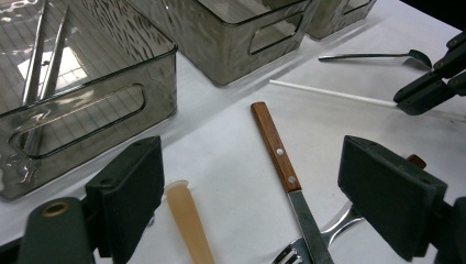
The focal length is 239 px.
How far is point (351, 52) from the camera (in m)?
0.345
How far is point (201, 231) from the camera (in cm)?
17.1
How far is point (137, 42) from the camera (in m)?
0.230
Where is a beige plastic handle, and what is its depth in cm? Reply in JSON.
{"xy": [187, 217], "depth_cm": 17.4}
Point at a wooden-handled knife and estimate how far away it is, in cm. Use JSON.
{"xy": [280, 160], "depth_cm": 21.3}
